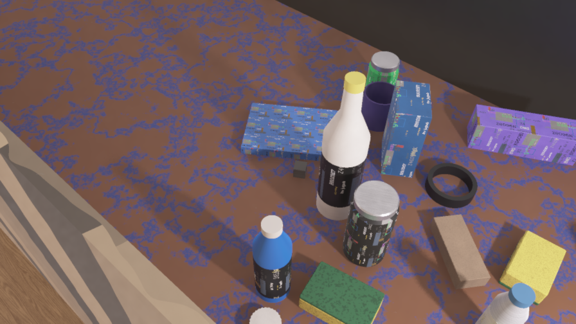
How far does the camera sit from the spot at (x=382, y=130)?
Answer:
1030 millimeters
Is the separation between the box @ (x=522, y=134) and the camera under 1400 millimeters? Reply YES or NO.
Answer:
YES
Which of the two, the spot at (x=289, y=142) or the spot at (x=536, y=108), is further from the camera?
Answer:
the spot at (x=536, y=108)
How long would a straight line from the bottle @ (x=343, y=152) to the box @ (x=522, y=134) be?
Answer:
437 millimeters
Is the bottle @ (x=343, y=152) out past 1000 millimeters from the camera? Reply YES or NO.
Answer:
NO
Estimate the distance that separates the spot at (x=350, y=322) and the spot at (x=335, y=270).
Answer:
87 millimeters
So how far away from us is the spot at (x=399, y=228) in this picture?
Answer:
865 millimeters
What's the z-distance of the spot at (x=350, y=322) from the camera?
Answer:
707 millimeters
